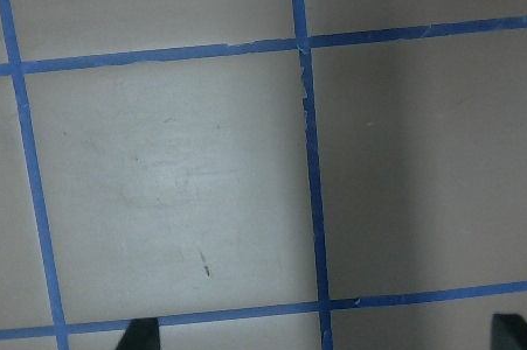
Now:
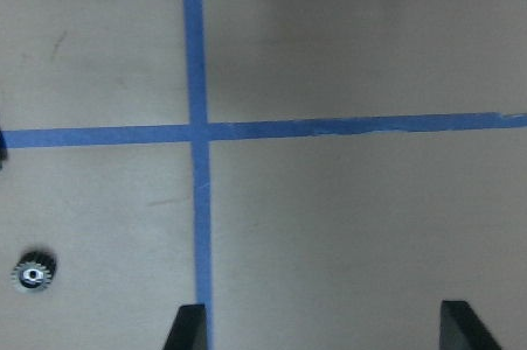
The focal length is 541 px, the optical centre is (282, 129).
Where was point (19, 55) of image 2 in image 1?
out of view
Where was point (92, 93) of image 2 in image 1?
out of view
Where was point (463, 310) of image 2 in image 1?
on the gripper
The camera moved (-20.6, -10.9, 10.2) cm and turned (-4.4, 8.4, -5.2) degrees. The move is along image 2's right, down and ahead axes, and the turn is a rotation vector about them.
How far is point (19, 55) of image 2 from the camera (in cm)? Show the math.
In image 1: out of view, so can't triangulate
Estimated depth ≈ 27.9 cm
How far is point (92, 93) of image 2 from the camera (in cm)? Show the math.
In image 1: out of view, so can't triangulate
Estimated depth ≈ 29.0 cm
